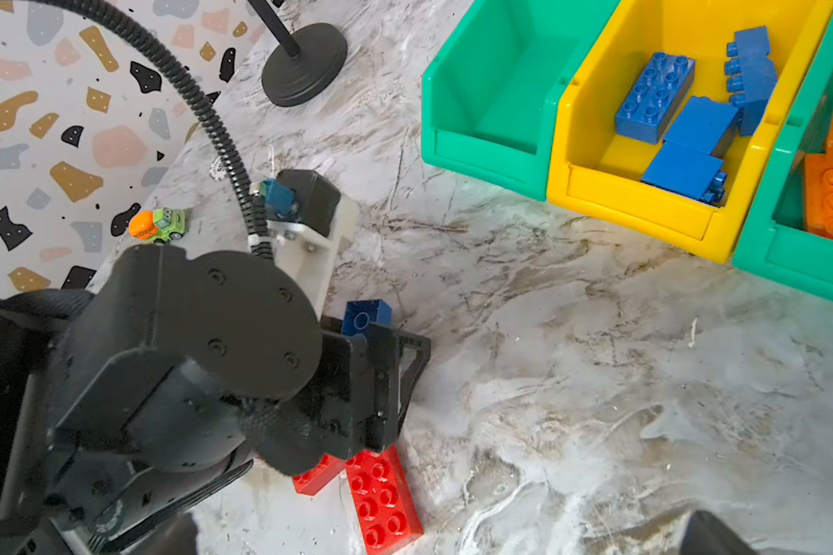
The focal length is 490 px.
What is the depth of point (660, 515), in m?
0.269
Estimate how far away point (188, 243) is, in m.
0.538
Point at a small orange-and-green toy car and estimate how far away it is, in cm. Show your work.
Location: (159, 222)
Endpoints: (129, 223), (187, 225)
Size in the image = √((187 - 129)² + (225 - 223)²) = 58 px
Physical size ≈ 6.0 cm
Depth = focal length · physical size / size in the image = 490 · 6.0 / 58 = 50.7 cm
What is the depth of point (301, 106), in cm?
57.0
